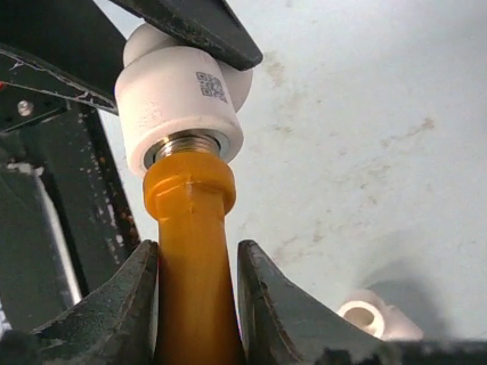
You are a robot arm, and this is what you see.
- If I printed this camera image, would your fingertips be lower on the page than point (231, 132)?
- Yes.
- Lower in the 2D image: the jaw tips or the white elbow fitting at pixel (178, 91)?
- In the 2D image, the jaw tips appear lower than the white elbow fitting at pixel (178, 91).
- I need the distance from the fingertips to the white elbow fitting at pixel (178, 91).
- From the fingertips, the distance to the white elbow fitting at pixel (178, 91) comes to 1.9 inches.
